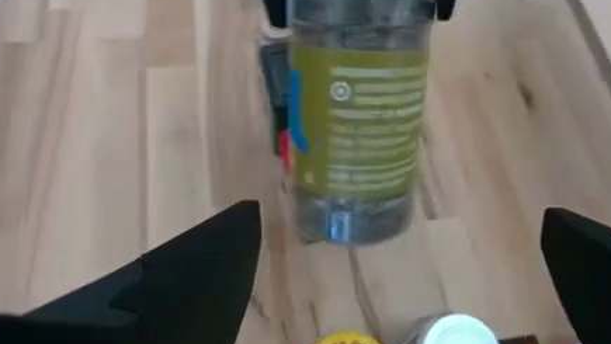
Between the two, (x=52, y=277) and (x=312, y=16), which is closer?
(x=312, y=16)

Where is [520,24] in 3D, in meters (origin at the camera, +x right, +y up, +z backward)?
(0.236, 0.162, -0.465)

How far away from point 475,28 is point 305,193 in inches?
15.60

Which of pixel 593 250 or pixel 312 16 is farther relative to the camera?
pixel 312 16

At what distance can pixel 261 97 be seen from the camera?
419mm

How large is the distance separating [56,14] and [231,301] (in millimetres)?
449

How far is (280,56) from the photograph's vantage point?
339 millimetres

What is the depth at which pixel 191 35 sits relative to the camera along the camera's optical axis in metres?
0.443

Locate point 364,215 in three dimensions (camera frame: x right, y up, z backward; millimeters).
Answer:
(19, -13, -142)

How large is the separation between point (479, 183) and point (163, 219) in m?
0.267

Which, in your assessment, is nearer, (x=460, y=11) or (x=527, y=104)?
(x=527, y=104)

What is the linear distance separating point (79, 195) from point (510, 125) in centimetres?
38.0

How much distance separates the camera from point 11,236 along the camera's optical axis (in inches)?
14.44

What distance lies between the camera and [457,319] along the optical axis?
0.246 m

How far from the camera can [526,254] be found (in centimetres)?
36.9

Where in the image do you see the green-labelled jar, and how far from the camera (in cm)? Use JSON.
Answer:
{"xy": [360, 114], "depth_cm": 12.8}

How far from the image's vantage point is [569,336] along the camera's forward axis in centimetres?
34.5

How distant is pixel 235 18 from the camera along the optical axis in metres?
0.452
